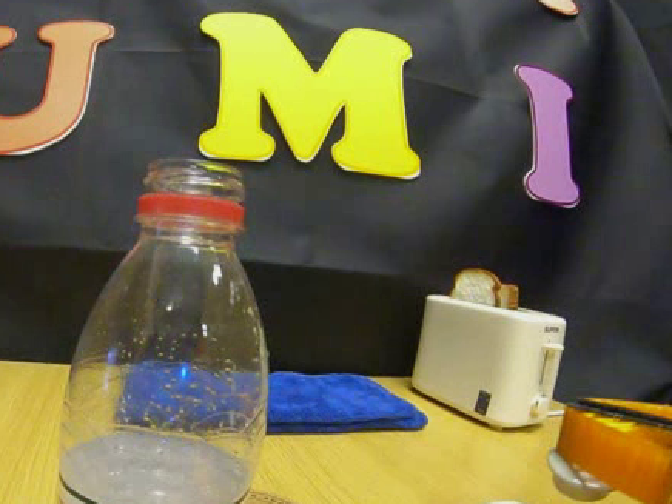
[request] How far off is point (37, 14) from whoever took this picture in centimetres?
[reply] 58.4
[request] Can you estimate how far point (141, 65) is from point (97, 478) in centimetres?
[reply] 68.0
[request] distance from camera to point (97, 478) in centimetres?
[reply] 9.5
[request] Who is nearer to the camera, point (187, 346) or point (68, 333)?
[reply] point (187, 346)
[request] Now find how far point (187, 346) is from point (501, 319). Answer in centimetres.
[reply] 52.9
